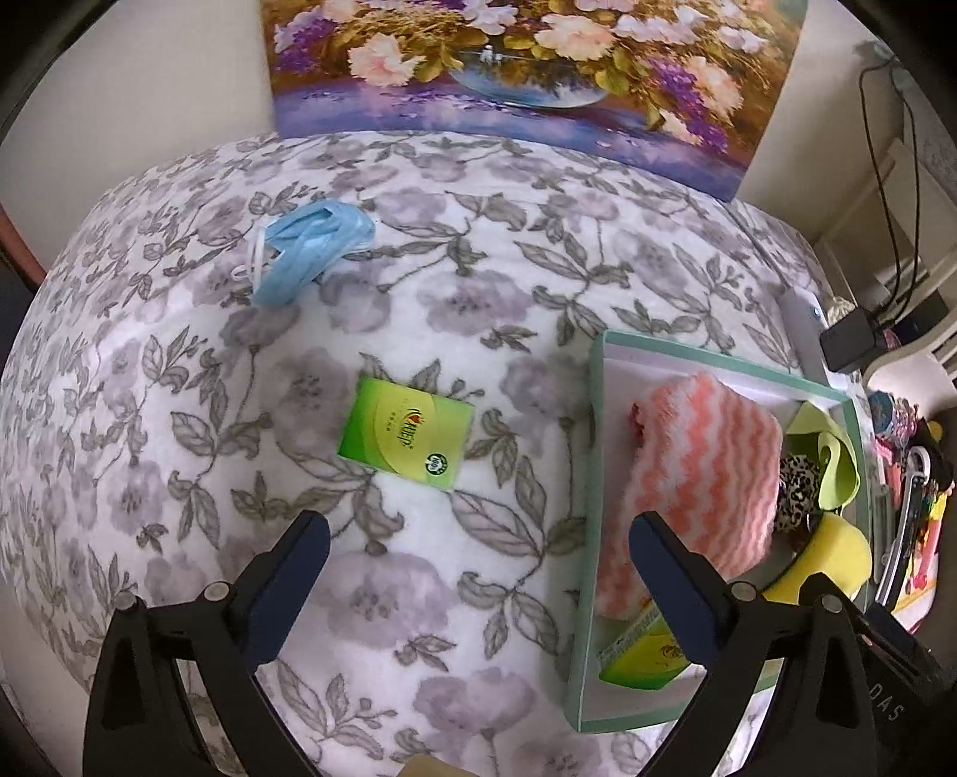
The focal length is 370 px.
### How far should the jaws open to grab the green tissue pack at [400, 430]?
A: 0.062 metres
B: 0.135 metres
A

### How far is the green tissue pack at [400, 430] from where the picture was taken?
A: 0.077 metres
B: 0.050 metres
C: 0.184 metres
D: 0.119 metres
C

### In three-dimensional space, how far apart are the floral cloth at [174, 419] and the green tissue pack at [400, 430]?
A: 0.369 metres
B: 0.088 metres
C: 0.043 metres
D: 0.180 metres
D

